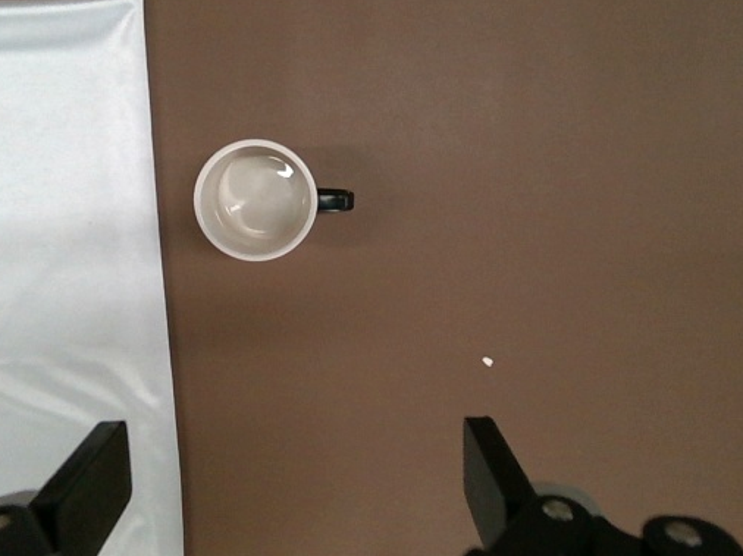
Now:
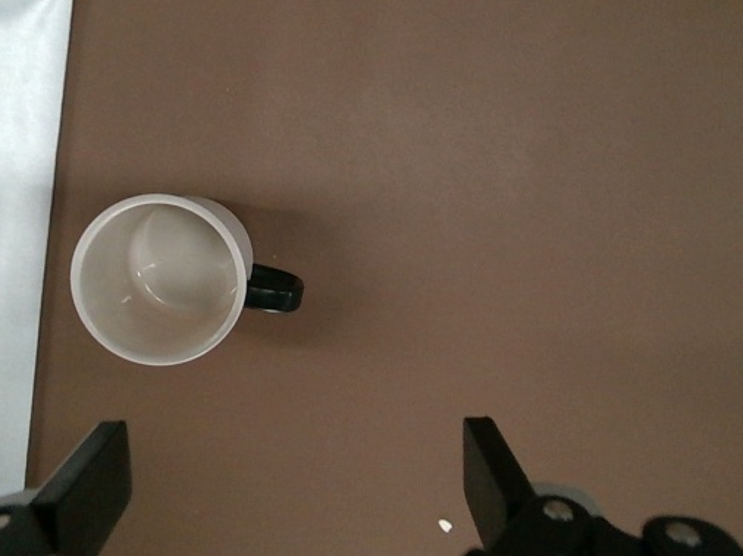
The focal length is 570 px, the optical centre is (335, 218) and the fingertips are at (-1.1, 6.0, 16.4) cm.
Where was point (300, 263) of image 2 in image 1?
[346, 181]
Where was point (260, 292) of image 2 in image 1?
[325, 199]
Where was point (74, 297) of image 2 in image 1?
[200, 220]
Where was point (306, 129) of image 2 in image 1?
[332, 82]
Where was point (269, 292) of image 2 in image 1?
[331, 198]
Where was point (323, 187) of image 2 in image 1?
[353, 122]
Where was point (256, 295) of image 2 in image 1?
[322, 202]
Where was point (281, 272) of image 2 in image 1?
[334, 189]
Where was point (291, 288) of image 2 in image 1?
[346, 194]
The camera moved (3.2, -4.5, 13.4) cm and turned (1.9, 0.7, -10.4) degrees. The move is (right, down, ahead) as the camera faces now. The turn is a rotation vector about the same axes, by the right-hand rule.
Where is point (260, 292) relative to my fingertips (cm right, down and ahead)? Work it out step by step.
Match in image 1: (325, 199)
Lens distortion: small
With the camera's turn undone = (325, 199) rotated by (-1.9, -0.7, 10.4) degrees = (320, 216)
Disparity in y = 216 − 292 = -76 px
Pixels from centre = 216 − 218 = -2 px
Depth = (focal length × move down − pixels from centre × move ahead) ÷ disparity = (570 × (-4.5) − (-2) × 13.4) ÷ (-76) = (-2565 − (-26.8)) ÷ (-76) = -2538.2 ÷ (-76) = 33.4 cm
Right of the camera = (x − centre x) × depth ÷ focal length = (260 − 335) × 33.4 ÷ 570 = -4.4 cm
Down from the camera = (y − centre y) × depth ÷ focal length = (292 − 218) × 33.4 ÷ 570 = 4.3 cm
Offset = (right, down, depth) − fingertips = (-4.4, 4.3, 33.4) − (-1.1, 6.0, 16.4) = (-3.3, -1.7, 17.0) cm
Is that point where the fingertips would close? no
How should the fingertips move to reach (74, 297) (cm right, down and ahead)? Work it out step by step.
Match in image 1: (200, 220)
Lens distortion: small
With the camera's turn undone = (200, 220) rotated by (-1.9, -0.7, 10.4) degrees = (193, 214)
Disparity in x = 193 − 74 = 119 px
Pixels from centre = 193 − 335 = -142 px
Depth = (focal length × move right − pixels from centre × move ahead) ÷ disparity = (570 × 3.2 − (-142) × 13.4) ÷ 119 = (1824 − (-1902.8)) ÷ 119 = 3726.8 ÷ 119 = 31.3 cm
Right of the camera ≈ -14.5 cm
Down from the camera ≈ 4.4 cm
Offset = (right, down, depth) − fingertips = (-14.5, 4.4, 31.3) − (-1.1, 6.0, 16.4) = (-13.4, -1.6, 14.9) cm
Is that point where the fingertips would close? no
